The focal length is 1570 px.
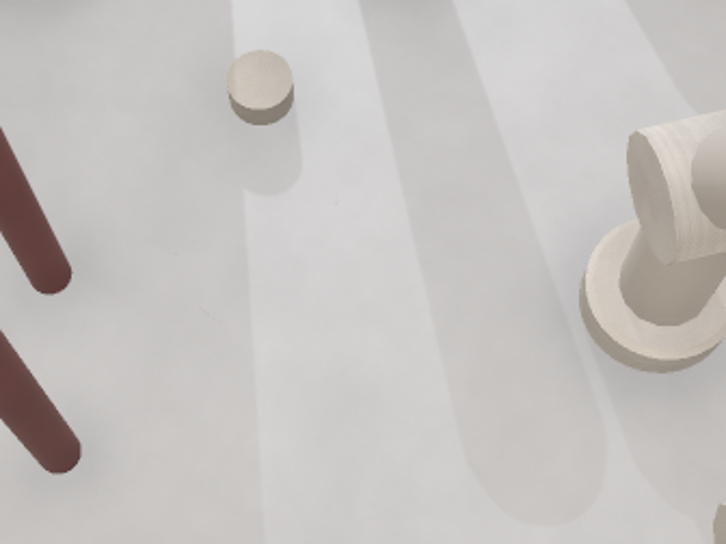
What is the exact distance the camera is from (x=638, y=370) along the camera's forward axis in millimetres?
892

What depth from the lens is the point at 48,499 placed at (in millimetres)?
869

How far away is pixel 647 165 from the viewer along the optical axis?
72.7 centimetres

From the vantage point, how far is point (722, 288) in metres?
0.876

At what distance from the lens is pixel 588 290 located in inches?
34.55
